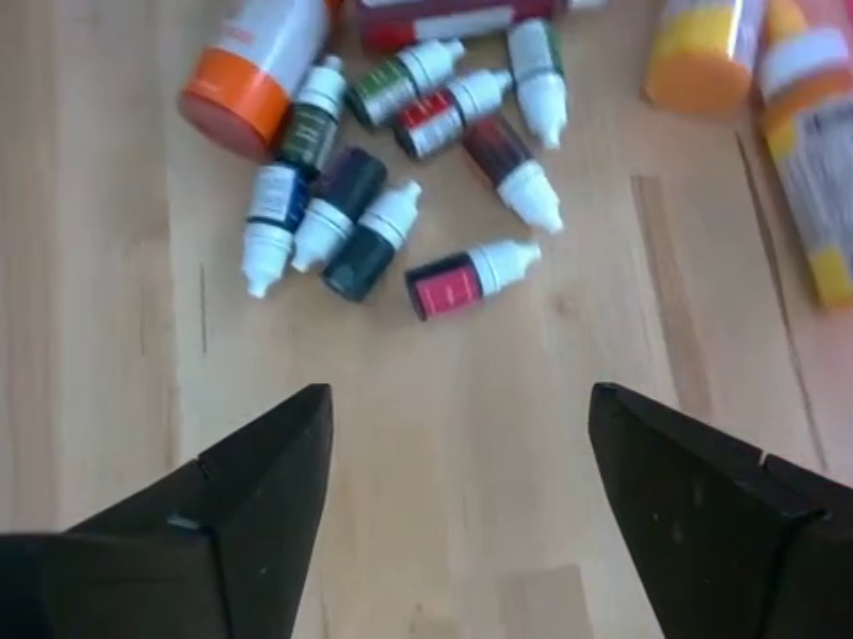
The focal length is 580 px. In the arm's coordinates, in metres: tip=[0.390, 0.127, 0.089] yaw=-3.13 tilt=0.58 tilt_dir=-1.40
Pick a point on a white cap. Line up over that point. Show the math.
White cap: at (807, 54)
Where the gripper would land: (479, 427)
Gap right in the picture ≈ 0.115 m
Gap up in the picture ≈ 0.127 m
Picture right, in the arm's axes = (cos(yaw), sin(yaw)) = (cos(-3.13), sin(-3.13)) = (-1.000, -0.012)
Picture up, in the arm's axes = (-sin(yaw), cos(yaw)) = (0.012, -1.000)
Move = gap right × picture right + gap up × picture up = 0.115 × (-1.000, -0.012) + 0.127 × (0.012, -1.000) = (-0.113, -0.128) m
New position = tip + move = (0.390, 0.127) + (-0.113, -0.128) = (0.277, -0.001) m
Length of the move = √((-0.113)² + (-0.128)²) = 0.171 m
Lined up to begin with (within 0.02 m)? 0.171 ≥ 0.02, so no
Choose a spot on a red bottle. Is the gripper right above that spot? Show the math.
Red bottle: at (390, 27)
Where the gripper would land: (479, 427)
Gap right in the picture ≈ -0.031 m
Gap up in the picture ≈ 0.148 m
Picture right, in the arm's axes = (cos(yaw), sin(yaw)) = (cos(-3.13), sin(-3.13)) = (-1.000, -0.012)
Picture up, in the arm's axes = (-sin(yaw), cos(yaw)) = (0.012, -1.000)
Move = gap right × picture right + gap up × picture up = -0.031 × (-1.000, -0.012) + 0.148 × (0.012, -1.000) = (0.033, -0.148) m
New position = tip + move = (0.390, 0.127) + (0.033, -0.148) = (0.423, -0.021) m
Length of the move = √(0.033² + (-0.148)²) = 0.152 m
Lined up (within 0.02 m)? 0.152 ≥ 0.02, so no
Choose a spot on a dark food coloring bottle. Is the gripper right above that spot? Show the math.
Dark food coloring bottle: at (354, 272)
Where the gripper would land: (479, 427)
Gap right in the picture ≈ -0.041 m
Gap up in the picture ≈ 0.051 m
Picture right, in the arm's axes = (cos(yaw), sin(yaw)) = (cos(-3.13), sin(-3.13)) = (-1.000, -0.012)
Picture up, in the arm's axes = (-sin(yaw), cos(yaw)) = (0.012, -1.000)
Move = gap right × picture right + gap up × picture up = -0.041 × (-1.000, -0.012) + 0.051 × (0.012, -1.000) = (0.042, -0.051) m
New position = tip + move = (0.390, 0.127) + (0.042, -0.051) = (0.432, 0.076) m
Length of the move = √(0.042² + (-0.051)²) = 0.066 m
Lined up (within 0.02 m)? 0.066 ≥ 0.02, so no
